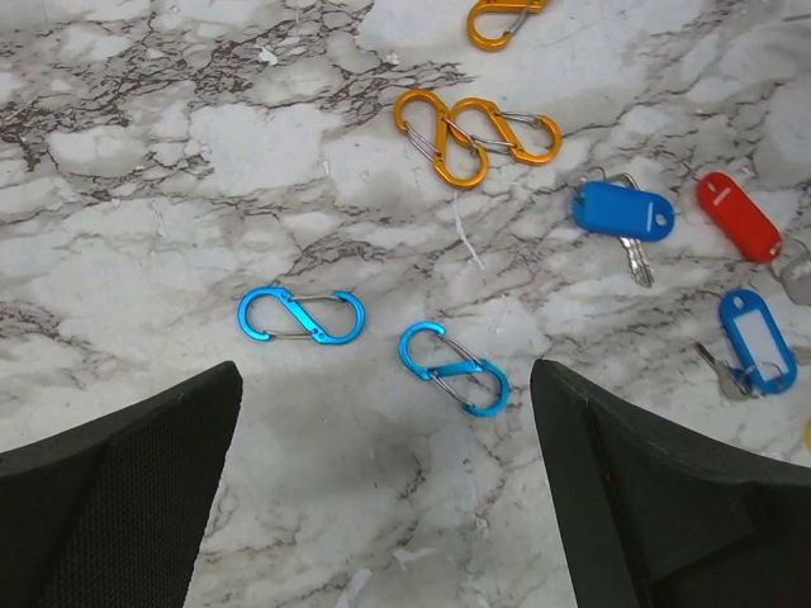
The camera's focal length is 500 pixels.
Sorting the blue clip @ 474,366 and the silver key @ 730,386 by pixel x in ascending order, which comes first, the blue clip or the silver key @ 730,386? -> the blue clip
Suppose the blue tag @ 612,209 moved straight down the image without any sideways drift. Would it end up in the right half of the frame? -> yes
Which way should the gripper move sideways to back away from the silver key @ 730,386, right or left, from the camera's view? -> left
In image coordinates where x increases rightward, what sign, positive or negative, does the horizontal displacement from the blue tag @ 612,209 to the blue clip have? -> negative
